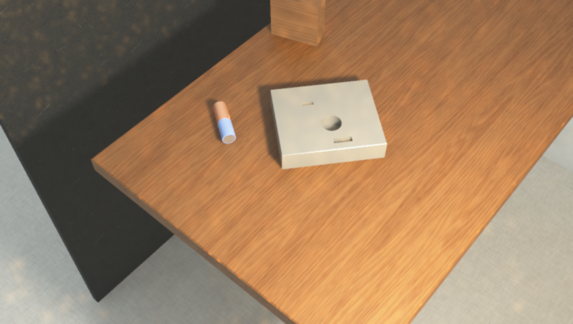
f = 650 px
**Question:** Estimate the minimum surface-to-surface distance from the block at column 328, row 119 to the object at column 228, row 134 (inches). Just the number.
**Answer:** 2.4

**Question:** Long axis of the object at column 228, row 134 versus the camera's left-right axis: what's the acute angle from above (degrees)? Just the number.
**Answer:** 74

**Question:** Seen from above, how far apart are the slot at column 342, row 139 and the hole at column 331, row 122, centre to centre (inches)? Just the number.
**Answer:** 1.4

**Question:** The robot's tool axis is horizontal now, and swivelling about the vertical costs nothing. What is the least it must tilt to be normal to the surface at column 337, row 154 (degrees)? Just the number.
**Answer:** 0

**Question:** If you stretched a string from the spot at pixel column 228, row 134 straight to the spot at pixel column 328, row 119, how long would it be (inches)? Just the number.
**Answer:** 6.1

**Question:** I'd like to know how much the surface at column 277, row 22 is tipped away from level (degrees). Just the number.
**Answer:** 90

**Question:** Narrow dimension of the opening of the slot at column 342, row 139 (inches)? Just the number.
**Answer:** 0.4

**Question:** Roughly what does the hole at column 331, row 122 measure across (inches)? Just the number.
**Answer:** 1.2

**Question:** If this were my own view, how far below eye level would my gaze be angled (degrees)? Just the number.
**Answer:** 52

